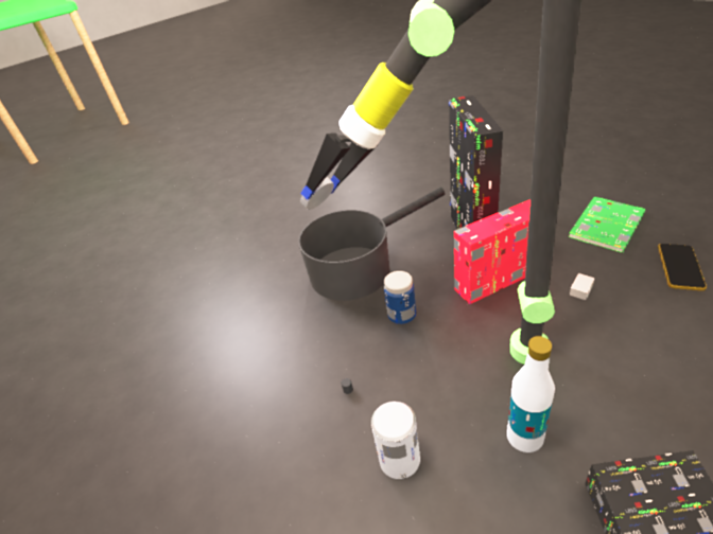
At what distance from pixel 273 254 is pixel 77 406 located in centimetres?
52.6

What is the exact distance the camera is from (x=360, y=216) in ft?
3.82

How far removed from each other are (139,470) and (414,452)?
1.550 ft

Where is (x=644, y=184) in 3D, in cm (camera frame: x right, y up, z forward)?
(80.4, 23.0, 127.2)

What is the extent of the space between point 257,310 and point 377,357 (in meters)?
0.32

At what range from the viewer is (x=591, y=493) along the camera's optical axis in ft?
2.22

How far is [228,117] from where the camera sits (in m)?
2.04

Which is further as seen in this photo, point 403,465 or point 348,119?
point 403,465

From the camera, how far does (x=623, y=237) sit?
1.10 meters

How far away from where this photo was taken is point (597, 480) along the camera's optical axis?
0.65 m

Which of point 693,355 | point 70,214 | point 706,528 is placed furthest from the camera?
point 70,214

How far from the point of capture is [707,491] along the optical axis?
0.61 metres

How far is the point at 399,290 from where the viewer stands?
943mm

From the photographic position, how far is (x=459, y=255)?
97.7 cm

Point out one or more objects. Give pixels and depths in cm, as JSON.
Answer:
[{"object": "block", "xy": [581, 286], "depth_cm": 98.3}, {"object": "jar", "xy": [400, 297], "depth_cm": 95.1}, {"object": "phone", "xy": [681, 267], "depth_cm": 100.1}, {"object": "pot", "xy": [350, 244], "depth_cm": 122.4}]

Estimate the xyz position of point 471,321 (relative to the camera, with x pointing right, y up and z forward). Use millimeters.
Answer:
(242, -114, 984)

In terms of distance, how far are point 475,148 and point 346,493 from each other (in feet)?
2.20

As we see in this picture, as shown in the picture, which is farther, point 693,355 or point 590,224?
point 590,224
